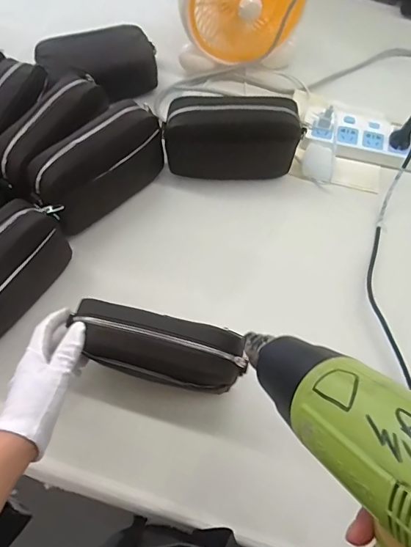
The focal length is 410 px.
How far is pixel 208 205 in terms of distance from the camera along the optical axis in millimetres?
650

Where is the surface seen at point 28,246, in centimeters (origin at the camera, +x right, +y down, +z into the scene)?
(-21.1, -3.2, 48.8)

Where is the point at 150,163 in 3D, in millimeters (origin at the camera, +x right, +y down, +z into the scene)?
(-82, -165, 613)

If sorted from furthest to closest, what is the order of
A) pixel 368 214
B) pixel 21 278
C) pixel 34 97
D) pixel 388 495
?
1. pixel 368 214
2. pixel 34 97
3. pixel 21 278
4. pixel 388 495

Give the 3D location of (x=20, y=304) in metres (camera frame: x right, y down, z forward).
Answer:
(-0.242, 0.041, 0.536)

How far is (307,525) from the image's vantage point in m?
0.463

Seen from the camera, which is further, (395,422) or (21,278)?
(21,278)

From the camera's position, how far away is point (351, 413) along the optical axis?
0.234m

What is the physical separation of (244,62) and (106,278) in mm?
482

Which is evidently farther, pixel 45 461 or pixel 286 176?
pixel 286 176

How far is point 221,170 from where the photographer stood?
0.643m

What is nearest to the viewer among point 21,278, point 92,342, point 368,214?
point 92,342

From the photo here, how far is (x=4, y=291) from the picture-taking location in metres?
0.485

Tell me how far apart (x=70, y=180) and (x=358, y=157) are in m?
0.425

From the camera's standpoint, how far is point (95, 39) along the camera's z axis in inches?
27.59

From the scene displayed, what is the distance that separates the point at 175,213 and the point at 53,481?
40.3 cm

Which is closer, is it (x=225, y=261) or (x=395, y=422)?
(x=395, y=422)

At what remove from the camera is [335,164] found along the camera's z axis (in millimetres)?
637

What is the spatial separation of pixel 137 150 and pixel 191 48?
11.16 inches

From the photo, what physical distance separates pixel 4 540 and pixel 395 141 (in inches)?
28.89

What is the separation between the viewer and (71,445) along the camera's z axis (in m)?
0.520

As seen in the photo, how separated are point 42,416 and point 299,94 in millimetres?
646

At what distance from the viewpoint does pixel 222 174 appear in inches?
25.58
